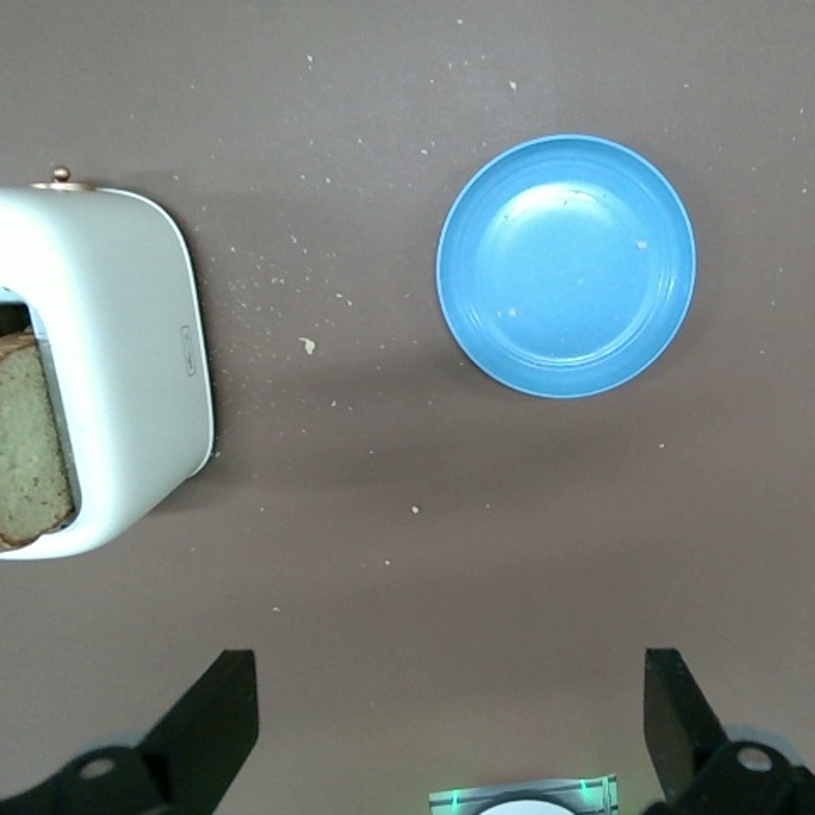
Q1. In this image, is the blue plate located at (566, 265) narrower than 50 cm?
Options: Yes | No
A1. Yes

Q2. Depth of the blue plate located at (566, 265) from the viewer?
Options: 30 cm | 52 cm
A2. 52 cm

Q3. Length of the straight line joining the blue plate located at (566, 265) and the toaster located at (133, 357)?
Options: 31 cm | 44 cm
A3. 31 cm

